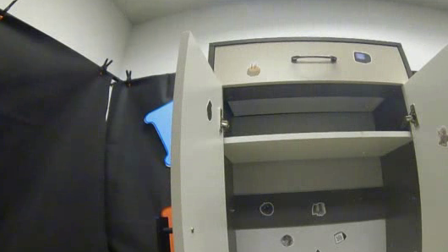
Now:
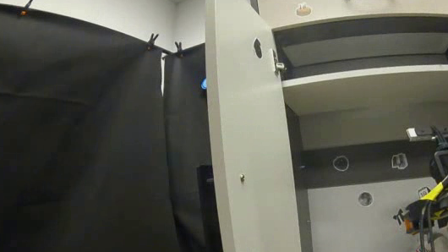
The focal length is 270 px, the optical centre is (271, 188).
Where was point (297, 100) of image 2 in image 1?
[234, 152]
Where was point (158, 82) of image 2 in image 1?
[104, 109]
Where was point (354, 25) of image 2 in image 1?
[295, 88]
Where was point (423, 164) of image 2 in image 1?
[339, 212]
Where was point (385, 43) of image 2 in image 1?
[319, 103]
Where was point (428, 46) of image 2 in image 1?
[358, 105]
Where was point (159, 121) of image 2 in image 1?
[100, 149]
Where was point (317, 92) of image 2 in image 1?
[252, 147]
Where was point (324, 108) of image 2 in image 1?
[256, 159]
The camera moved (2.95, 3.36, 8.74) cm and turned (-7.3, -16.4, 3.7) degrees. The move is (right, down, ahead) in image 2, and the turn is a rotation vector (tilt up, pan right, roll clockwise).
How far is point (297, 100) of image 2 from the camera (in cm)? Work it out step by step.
Same point in image 1: (234, 152)
Lens distortion: too large to triangulate
Depth ~ 58.3 cm
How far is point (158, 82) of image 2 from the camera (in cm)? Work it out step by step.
Same point in image 1: (104, 109)
Lens distortion: too large to triangulate
Depth ~ 106.5 cm
